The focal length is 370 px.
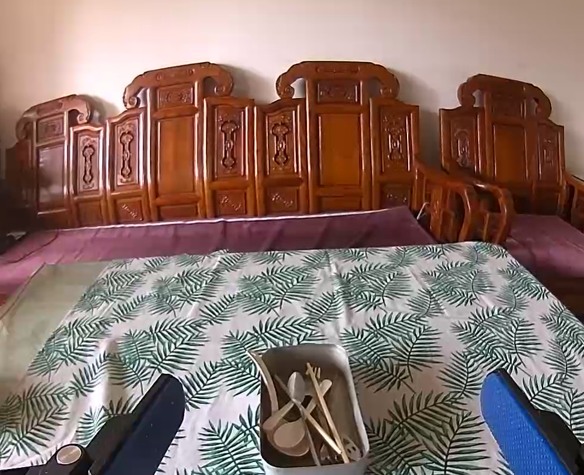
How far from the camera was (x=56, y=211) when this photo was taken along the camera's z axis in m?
1.60

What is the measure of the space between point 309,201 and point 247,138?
0.38 metres

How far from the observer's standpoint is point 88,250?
1331mm

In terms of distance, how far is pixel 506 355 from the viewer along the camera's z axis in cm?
53.7

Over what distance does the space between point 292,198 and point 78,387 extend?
3.930ft

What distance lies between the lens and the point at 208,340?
0.63m

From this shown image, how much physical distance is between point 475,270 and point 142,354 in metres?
0.76

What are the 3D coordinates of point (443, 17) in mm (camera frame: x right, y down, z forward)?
(654, -1034, 1383)

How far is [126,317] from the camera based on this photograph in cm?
70.1

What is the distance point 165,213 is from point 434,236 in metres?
1.14

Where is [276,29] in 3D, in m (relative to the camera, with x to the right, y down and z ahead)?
(-0.089, -0.913, 1.444)

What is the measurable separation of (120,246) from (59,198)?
61.2cm

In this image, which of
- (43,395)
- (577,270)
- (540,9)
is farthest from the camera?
(540,9)

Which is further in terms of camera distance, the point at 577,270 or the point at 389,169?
the point at 389,169

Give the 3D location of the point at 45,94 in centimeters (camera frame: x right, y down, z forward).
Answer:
(-129.5, -76.0, 151.1)

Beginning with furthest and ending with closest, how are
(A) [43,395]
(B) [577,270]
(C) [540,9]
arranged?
1. (C) [540,9]
2. (B) [577,270]
3. (A) [43,395]

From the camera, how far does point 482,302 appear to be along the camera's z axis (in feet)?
2.28

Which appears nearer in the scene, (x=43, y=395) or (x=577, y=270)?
(x=43, y=395)

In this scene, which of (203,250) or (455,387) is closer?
(455,387)

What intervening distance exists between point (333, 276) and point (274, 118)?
93.9 centimetres

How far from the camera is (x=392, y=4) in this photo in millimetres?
1380

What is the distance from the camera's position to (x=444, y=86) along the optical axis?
1498 mm

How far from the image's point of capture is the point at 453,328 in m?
0.62
